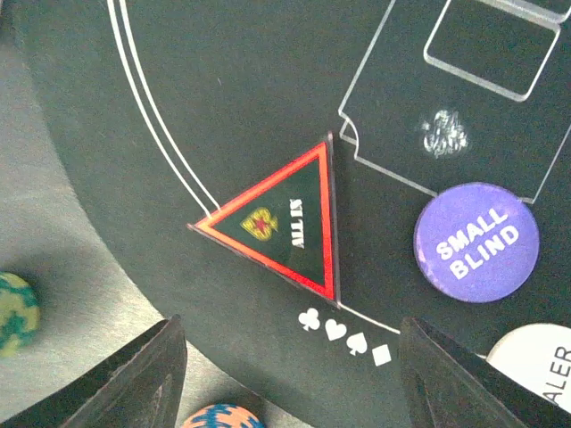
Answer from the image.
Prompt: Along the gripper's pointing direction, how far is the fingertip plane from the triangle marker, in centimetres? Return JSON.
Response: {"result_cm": 5.9}

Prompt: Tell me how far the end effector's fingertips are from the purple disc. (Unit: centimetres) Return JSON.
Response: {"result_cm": 8.8}

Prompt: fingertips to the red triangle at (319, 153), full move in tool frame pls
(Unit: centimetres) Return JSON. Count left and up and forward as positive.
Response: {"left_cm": -1.1, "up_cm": 3.3, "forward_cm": 6.5}

